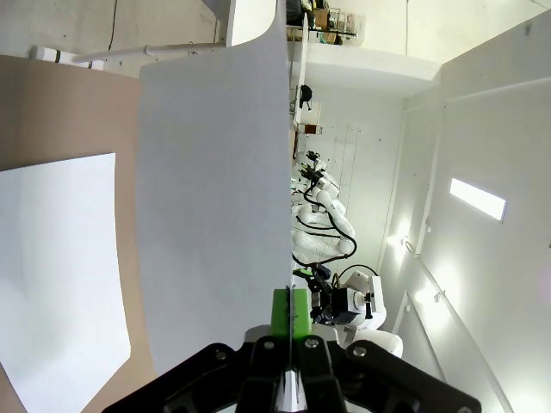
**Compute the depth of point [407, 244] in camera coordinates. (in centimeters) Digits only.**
383.3

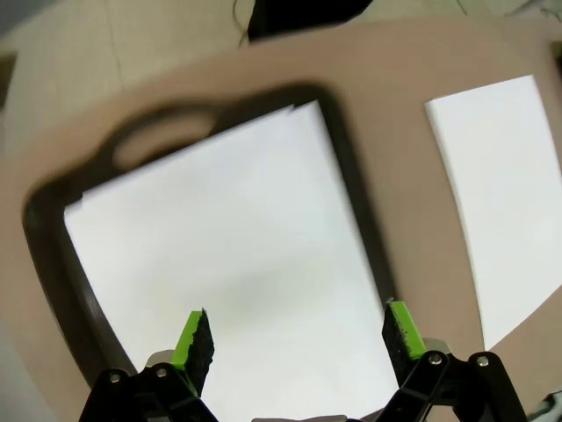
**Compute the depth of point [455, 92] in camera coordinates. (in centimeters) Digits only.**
28.4

